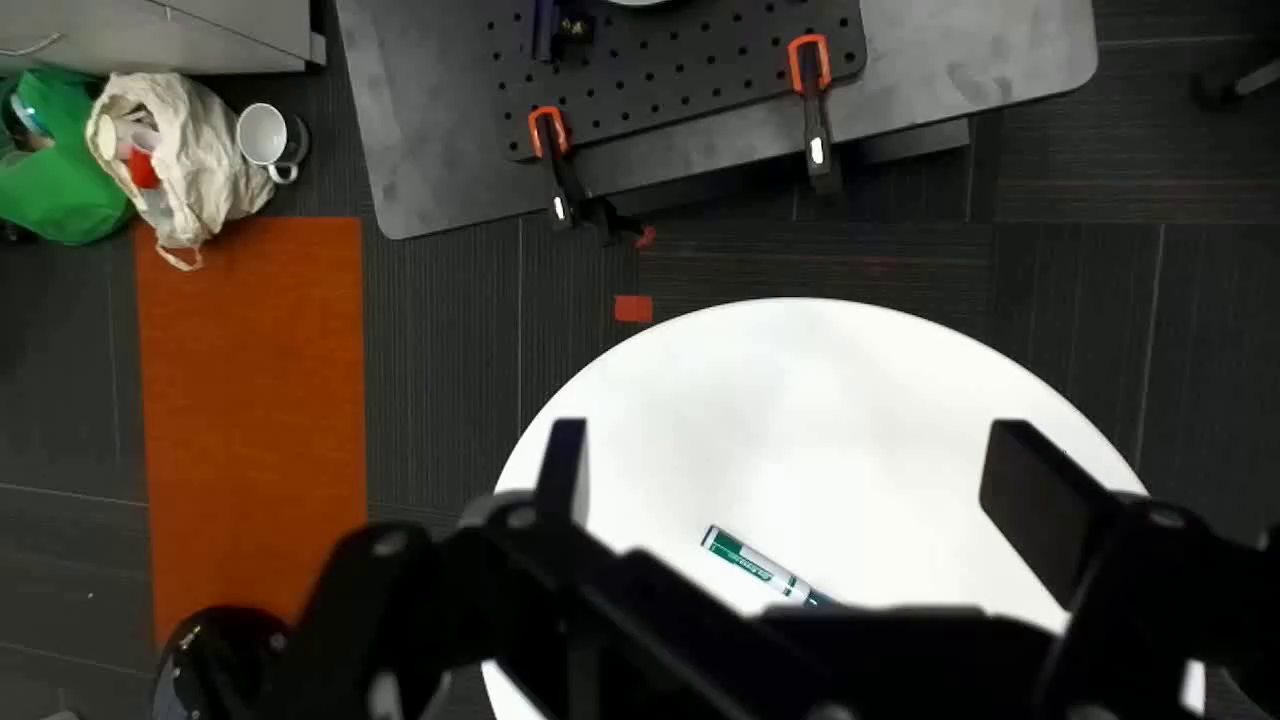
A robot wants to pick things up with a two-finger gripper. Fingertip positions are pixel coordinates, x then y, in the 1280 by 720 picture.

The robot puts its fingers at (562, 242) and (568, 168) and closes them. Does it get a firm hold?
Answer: No

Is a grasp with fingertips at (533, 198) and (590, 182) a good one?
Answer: Yes

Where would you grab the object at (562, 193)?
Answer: [[537, 174], [582, 161]]

